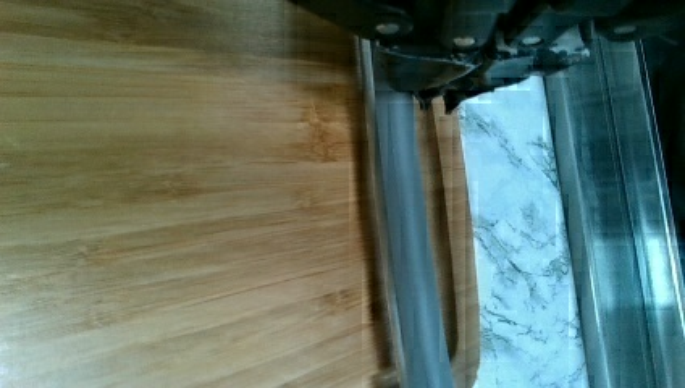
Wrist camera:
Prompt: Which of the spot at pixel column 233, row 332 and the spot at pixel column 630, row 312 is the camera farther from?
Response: the spot at pixel column 630, row 312

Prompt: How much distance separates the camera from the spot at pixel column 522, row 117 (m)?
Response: 0.292 m

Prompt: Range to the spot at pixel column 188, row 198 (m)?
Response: 0.140 m

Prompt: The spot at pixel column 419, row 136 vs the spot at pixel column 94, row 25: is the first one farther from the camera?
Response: yes

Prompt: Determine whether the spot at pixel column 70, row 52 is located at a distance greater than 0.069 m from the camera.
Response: yes

